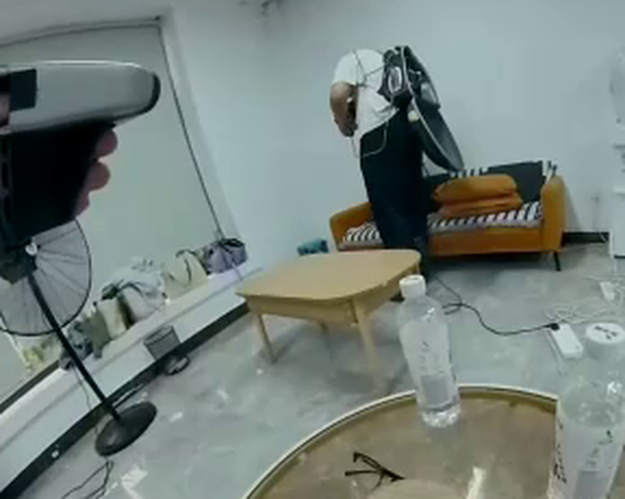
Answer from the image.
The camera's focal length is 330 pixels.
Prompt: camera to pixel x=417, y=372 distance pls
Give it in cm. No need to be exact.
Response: Around 38 cm

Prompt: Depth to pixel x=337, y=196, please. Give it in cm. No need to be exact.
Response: Around 336 cm

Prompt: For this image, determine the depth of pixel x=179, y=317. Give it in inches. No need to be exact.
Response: Around 99 in

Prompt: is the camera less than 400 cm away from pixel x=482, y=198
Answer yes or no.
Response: Yes

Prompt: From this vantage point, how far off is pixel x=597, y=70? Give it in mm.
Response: Around 1654 mm

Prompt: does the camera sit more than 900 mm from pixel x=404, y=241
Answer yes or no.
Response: Yes

